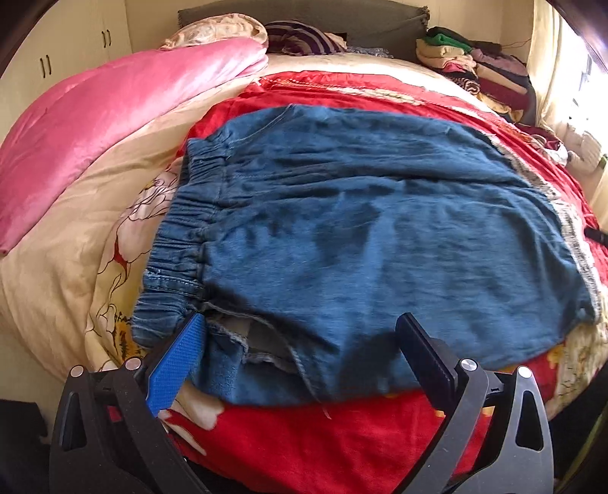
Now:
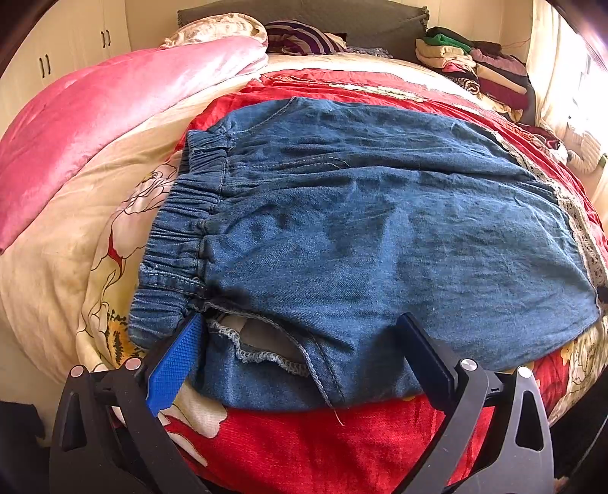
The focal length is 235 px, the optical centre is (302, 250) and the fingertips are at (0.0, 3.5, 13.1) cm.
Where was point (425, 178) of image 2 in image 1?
[411, 186]
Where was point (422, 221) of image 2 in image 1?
[406, 228]
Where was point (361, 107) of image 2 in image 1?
[356, 114]
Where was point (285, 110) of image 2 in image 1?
[280, 119]
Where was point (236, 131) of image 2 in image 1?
[234, 140]
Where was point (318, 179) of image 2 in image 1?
[307, 191]
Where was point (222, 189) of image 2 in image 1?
[218, 201]
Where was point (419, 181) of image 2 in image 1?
[404, 190]
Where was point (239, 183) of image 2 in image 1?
[234, 195]
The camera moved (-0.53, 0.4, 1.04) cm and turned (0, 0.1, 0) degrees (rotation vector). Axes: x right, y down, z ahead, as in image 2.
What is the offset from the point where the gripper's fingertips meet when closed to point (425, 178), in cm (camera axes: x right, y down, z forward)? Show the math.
Same point in image 1: (411, 186)
Lens distortion: too large to triangulate
Depth by eye ≈ 16.7 cm
Right of the camera ≈ 10.1 cm
Down from the camera ≈ -5.9 cm
Offset = (right, down, depth) − fingertips = (10.1, -5.9, 16.7) − (0.0, 3.5, 13.1) = (10.1, -9.4, 3.6) cm
Between the fingers? no
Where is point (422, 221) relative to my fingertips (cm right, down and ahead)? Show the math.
Same point in image 1: (406, 228)
Lens distortion: too large to triangulate
Depth by eye ≈ 13.6 cm
Right of the camera ≈ 7.7 cm
Down from the camera ≈ -1.8 cm
Offset = (right, down, depth) − fingertips = (7.7, -1.8, 13.6) − (0.0, 3.5, 13.1) = (7.7, -5.3, 0.5) cm
Between the fingers? no
